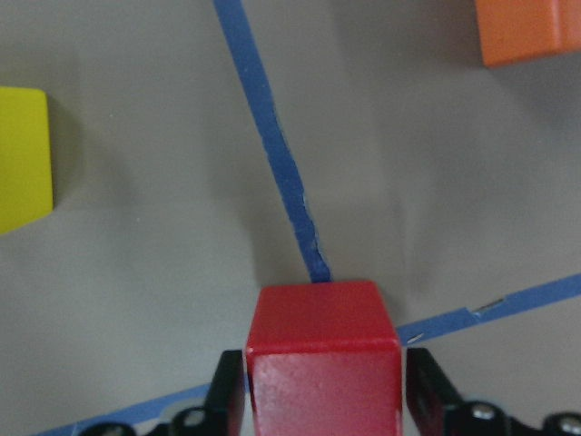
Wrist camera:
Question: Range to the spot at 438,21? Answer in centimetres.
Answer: 15.2 centimeters

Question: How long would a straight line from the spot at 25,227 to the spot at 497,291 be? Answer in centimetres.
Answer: 20.0 centimeters

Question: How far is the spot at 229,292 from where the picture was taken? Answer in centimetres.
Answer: 18.1 centimeters

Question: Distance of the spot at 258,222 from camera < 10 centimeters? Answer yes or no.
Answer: no

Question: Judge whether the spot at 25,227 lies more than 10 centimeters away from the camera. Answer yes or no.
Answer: yes

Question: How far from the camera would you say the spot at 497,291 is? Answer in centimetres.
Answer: 17.7 centimeters

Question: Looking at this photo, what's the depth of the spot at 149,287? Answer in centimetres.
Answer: 18.2 centimeters

